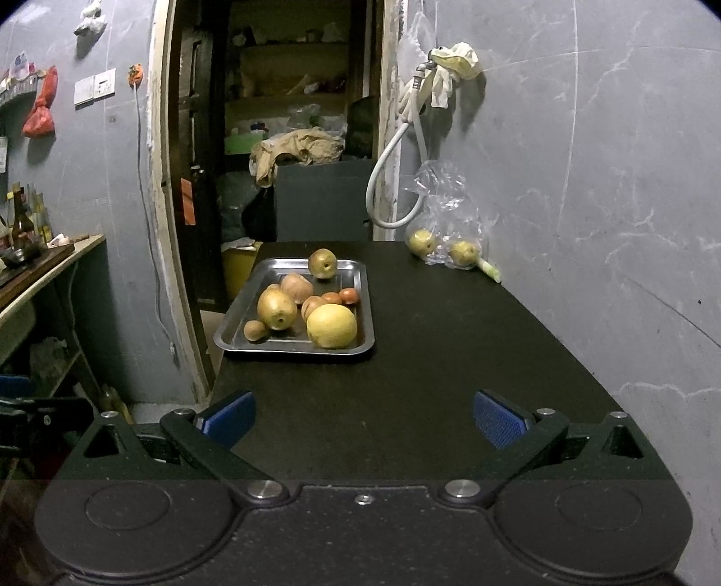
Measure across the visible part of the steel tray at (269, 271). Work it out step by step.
Physical size: about 21.2 cm
Edge pixels: (231, 305), (370, 308)
Size in the image = sqrt((370 - 231)^2 + (308 - 305)^2) = 139 px
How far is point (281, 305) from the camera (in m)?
0.427
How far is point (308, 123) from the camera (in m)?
2.011
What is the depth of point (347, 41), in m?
1.723
